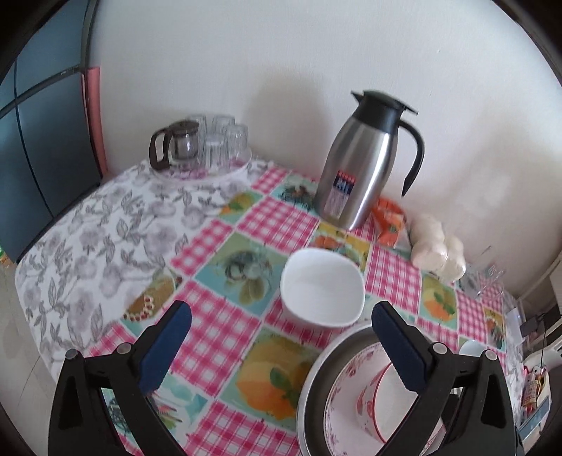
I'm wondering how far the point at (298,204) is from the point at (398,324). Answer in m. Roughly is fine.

Estimated: 0.40 meters.

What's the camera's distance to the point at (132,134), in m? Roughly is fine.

Roughly 0.76 meters.

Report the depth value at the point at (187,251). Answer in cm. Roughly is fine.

Approximately 33 centimeters.

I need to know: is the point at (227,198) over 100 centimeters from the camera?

no

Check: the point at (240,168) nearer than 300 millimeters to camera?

no

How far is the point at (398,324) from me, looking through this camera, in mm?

I'd estimate 81 millimeters.

